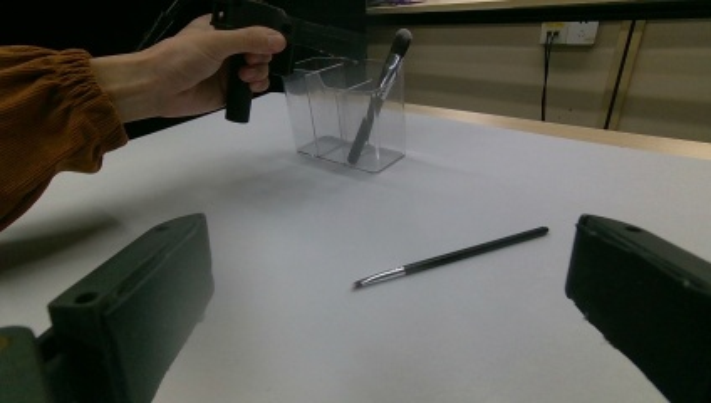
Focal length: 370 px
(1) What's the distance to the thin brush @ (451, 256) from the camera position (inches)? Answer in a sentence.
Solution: The depth of the thin brush @ (451, 256) is 10.0 in.
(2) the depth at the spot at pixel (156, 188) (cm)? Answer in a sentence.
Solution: The camera sees the spot at pixel (156, 188) at a depth of 40.1 cm.
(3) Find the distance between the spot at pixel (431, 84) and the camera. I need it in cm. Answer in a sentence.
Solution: The z-distance from the camera to the spot at pixel (431, 84) is 164.9 cm.
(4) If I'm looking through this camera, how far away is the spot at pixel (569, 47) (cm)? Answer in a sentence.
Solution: The spot at pixel (569, 47) has a depth from the camera of 127.7 cm.
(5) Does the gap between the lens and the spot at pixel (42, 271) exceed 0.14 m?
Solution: yes
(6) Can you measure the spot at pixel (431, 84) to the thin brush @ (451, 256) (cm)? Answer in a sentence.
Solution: Measured point to point, the spot at pixel (431, 84) and the thin brush @ (451, 256) are 153.0 cm apart.
